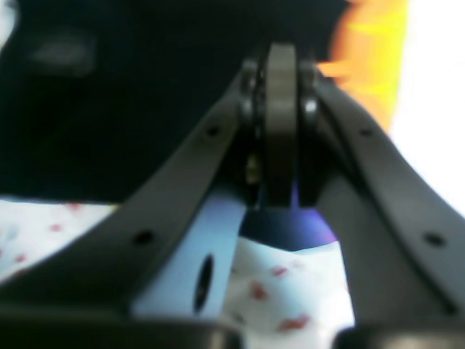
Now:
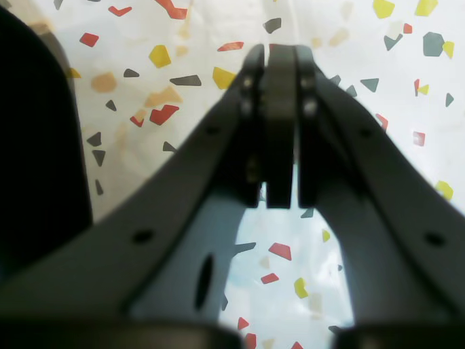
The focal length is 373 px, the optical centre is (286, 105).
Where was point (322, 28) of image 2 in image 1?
out of view
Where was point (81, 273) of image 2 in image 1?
on the gripper
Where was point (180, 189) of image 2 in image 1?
on the gripper
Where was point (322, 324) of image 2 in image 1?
out of view
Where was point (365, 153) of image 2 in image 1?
on the gripper
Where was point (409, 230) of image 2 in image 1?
on the gripper
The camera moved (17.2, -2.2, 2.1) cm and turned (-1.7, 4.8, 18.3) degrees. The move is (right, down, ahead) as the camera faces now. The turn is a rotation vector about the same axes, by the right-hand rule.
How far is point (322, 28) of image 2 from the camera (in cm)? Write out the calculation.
Match in image 1: out of view, so can't triangulate
Depth: about 20.8 cm
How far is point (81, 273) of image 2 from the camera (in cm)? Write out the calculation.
Match in image 1: it moves with the camera, so can't triangulate
Depth: about 5.0 cm
